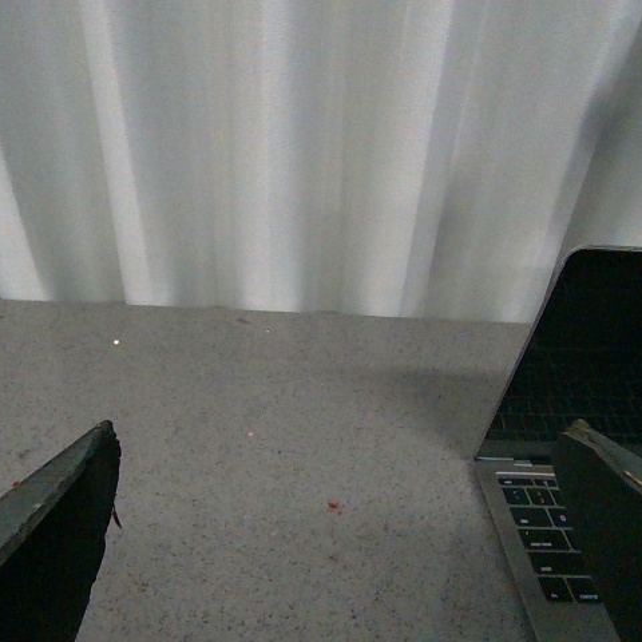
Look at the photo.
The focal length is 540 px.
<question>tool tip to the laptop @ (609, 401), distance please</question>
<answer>37.3 cm</answer>
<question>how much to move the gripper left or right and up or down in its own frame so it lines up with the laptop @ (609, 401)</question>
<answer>right: 23.0 cm, down: 17.4 cm</answer>
